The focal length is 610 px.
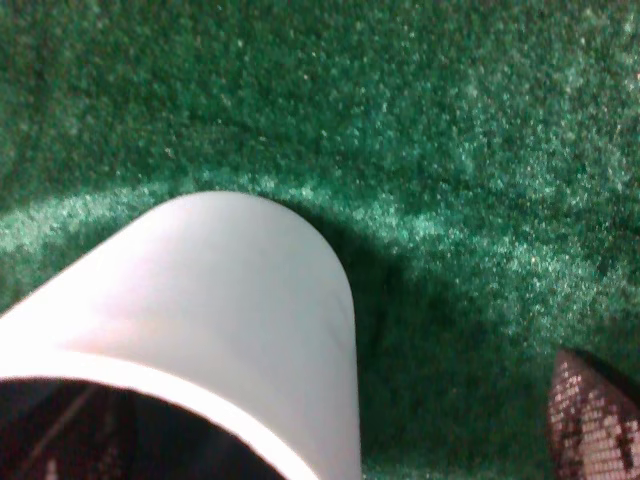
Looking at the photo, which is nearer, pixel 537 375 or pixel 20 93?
pixel 20 93

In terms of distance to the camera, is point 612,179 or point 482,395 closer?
point 612,179

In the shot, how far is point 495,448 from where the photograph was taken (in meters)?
0.191

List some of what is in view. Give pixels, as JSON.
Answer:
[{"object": "smooth pale wall", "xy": [209, 299]}]

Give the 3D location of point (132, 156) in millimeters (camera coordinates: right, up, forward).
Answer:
(-51, 23, 166)

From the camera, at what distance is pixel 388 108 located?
6.29 inches

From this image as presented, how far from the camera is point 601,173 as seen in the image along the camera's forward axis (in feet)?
0.536

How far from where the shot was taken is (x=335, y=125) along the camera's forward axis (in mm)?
162

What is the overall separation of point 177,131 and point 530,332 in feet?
0.377

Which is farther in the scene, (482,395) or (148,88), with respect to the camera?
(482,395)

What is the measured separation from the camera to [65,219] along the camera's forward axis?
0.172 m

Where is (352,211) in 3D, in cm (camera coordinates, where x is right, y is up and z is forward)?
(0.8, 0.8, 16.9)

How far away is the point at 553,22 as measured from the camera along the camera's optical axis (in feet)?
0.499

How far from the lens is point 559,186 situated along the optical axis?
16.5 centimetres

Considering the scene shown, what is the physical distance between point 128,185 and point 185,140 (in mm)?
21

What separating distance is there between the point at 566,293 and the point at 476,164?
0.152 ft

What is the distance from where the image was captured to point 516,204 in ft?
0.546
